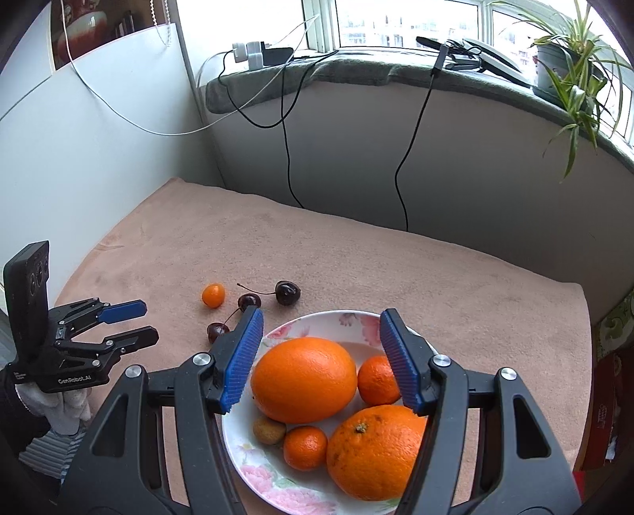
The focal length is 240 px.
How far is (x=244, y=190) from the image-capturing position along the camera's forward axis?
2.070ft

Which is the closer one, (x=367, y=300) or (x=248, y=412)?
(x=248, y=412)

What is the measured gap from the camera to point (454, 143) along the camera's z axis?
301 millimetres

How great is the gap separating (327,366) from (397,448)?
0.070 m

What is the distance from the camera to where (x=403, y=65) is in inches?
10.35

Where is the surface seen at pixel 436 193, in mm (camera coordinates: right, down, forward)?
(197, -96, 371)

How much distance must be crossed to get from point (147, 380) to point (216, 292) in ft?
0.651

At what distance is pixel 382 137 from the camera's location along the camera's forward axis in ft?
1.155

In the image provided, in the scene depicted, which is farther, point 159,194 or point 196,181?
point 196,181

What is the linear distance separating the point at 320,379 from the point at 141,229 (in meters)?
0.440

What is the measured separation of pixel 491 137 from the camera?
0.262m

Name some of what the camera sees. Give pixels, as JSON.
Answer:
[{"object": "potted spider plant", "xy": [571, 67]}, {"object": "white cable", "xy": [132, 123]}, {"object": "window sill", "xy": [357, 71]}]

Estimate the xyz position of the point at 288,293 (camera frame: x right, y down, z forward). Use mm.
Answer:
(-31, 42, 238)

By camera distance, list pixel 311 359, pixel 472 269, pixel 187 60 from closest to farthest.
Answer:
pixel 311 359 < pixel 472 269 < pixel 187 60

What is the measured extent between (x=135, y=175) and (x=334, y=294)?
499 mm

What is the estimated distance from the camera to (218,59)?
44.5cm

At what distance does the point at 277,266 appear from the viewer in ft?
0.945

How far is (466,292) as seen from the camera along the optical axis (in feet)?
0.756
